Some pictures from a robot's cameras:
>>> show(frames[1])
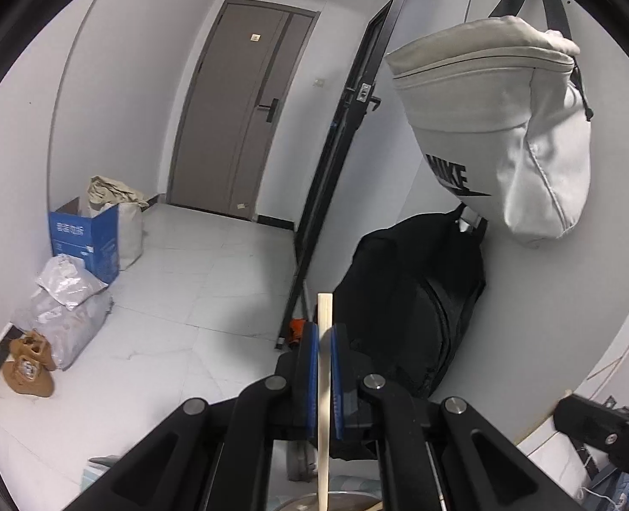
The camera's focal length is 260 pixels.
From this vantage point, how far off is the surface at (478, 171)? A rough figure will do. 20 cm.
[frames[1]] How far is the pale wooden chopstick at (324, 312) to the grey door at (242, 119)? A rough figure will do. 217 cm.
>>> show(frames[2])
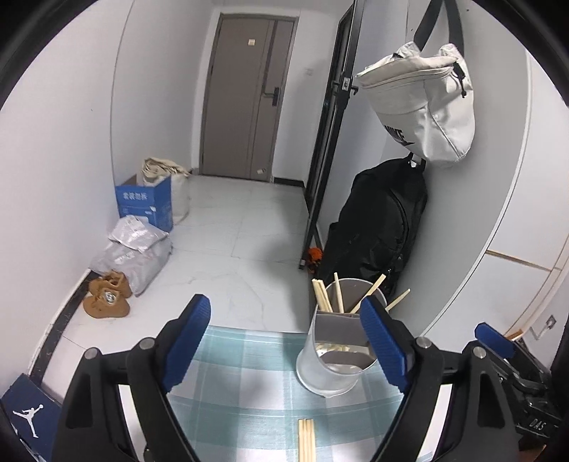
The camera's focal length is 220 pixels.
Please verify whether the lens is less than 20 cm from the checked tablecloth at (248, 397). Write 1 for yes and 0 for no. 0
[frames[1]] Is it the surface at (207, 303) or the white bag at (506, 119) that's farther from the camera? The surface at (207, 303).
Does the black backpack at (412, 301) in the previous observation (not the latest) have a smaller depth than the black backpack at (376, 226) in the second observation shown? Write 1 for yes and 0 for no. 1
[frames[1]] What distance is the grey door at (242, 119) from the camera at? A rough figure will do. 188 cm.
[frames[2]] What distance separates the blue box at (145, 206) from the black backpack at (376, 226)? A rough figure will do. 114 cm.
